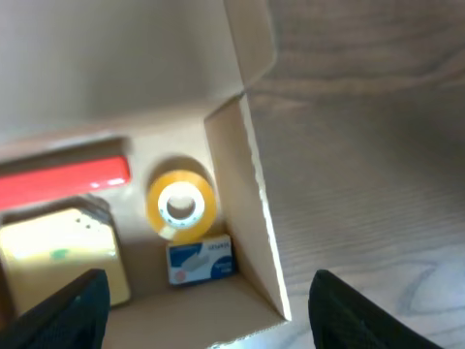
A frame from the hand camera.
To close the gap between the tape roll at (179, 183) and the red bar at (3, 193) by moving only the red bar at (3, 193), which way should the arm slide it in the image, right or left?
right
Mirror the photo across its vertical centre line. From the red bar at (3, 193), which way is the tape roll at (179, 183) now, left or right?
left
